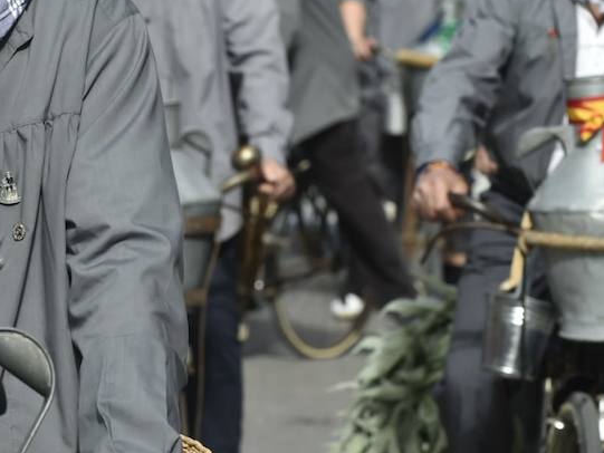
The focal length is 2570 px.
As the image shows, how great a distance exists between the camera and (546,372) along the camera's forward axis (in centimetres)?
646

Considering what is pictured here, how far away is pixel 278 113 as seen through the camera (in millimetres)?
8270

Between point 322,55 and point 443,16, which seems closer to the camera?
point 322,55

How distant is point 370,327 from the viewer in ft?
41.9

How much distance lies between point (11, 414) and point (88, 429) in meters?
0.12

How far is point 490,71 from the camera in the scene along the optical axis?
6663 millimetres

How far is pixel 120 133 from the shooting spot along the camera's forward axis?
350 centimetres

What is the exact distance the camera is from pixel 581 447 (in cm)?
613

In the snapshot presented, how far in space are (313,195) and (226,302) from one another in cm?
546

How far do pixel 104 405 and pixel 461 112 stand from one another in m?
3.42

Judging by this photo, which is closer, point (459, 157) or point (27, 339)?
point (27, 339)

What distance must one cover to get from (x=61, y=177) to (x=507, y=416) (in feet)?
10.4

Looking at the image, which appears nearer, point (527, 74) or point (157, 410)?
point (157, 410)

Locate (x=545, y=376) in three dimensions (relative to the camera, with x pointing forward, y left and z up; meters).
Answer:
(6.47, -0.61, -0.37)

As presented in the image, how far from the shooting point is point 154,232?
342 centimetres

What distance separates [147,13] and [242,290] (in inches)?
113

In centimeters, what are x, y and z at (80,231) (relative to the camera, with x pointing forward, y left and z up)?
(343, 30, -1)

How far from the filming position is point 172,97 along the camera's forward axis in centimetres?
809

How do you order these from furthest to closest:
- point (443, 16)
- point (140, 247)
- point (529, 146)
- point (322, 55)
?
point (443, 16)
point (322, 55)
point (529, 146)
point (140, 247)

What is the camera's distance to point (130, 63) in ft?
11.7

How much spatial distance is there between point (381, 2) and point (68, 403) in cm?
1144

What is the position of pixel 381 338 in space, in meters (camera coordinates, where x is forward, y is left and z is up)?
(6.99, -0.21, -0.30)

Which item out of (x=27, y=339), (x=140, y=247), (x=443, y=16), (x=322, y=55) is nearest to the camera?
(x=27, y=339)
